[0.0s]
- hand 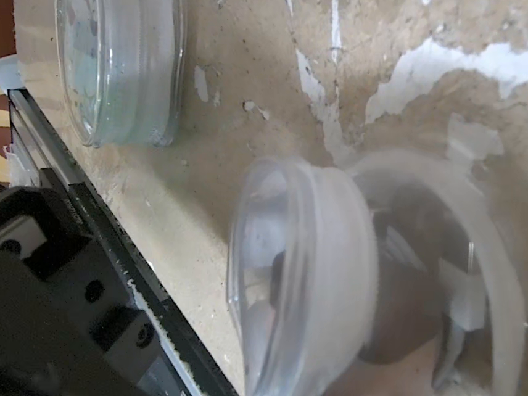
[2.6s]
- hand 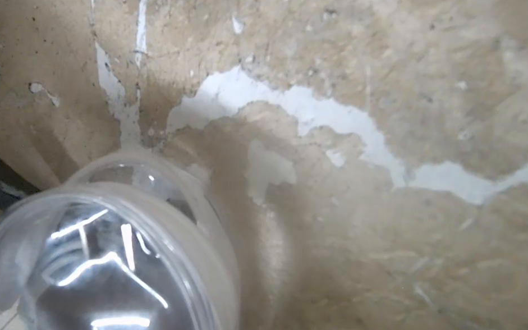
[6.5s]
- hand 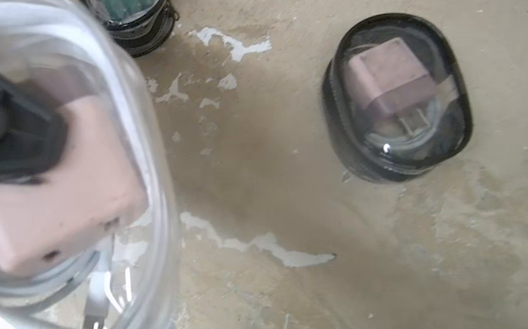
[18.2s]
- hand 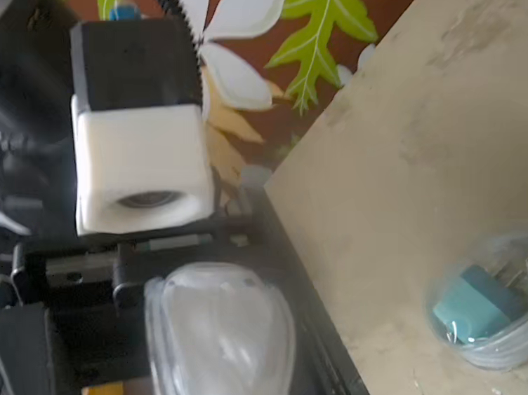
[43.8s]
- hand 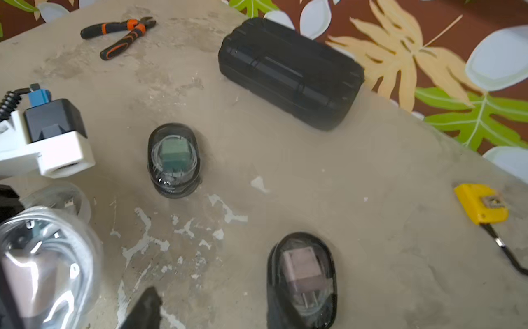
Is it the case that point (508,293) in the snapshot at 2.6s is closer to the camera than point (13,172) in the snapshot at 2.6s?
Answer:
yes
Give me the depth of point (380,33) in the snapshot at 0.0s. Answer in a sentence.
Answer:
Judging by eye, point (380,33) in the snapshot at 0.0s is 11.5 cm from the camera.
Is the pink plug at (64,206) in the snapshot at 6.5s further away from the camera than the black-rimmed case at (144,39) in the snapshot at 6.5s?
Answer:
no
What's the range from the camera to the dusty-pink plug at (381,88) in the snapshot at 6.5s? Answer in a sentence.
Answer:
The dusty-pink plug at (381,88) in the snapshot at 6.5s is at a depth of 25.4 cm.
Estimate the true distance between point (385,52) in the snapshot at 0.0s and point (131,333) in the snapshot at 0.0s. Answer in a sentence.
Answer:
From point (385,52) in the snapshot at 0.0s to point (131,333) in the snapshot at 0.0s it is 12.1 cm.
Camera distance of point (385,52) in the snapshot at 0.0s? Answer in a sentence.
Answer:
Looking through the camera, point (385,52) in the snapshot at 0.0s is about 11.5 cm away.
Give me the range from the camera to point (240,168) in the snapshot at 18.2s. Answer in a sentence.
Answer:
Along the camera's viewing axis, point (240,168) in the snapshot at 18.2s is 76.8 cm out.
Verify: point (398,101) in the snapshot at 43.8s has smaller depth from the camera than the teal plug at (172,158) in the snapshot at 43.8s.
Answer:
no
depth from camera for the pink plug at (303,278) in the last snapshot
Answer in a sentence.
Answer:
The camera sees the pink plug at (303,278) in the last snapshot at a depth of 35.0 cm.
